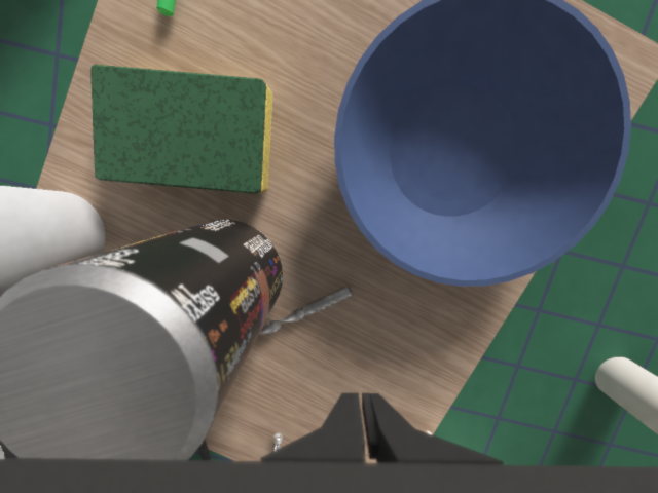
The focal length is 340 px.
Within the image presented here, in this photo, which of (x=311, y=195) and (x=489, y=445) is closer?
(x=311, y=195)

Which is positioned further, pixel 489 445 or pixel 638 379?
pixel 489 445

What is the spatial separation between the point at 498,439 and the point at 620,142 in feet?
0.621

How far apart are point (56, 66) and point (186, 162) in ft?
0.326

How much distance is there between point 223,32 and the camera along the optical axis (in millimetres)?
184

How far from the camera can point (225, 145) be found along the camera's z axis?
0.171 metres

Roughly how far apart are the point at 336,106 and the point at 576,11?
0.112 metres

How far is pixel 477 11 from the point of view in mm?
153

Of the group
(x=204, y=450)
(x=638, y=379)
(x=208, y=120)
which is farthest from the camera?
(x=204, y=450)

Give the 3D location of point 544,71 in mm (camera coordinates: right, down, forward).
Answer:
(105, -86, 167)

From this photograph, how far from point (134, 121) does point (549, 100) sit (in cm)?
20.9

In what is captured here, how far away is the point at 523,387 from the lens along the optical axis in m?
0.218

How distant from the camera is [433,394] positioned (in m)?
0.220

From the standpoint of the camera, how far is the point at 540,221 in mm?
177

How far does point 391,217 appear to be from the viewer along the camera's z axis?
18.4cm

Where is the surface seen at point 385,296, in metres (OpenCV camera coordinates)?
(0.034, 0.031, 0.209)

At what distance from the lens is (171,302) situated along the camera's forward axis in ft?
0.286
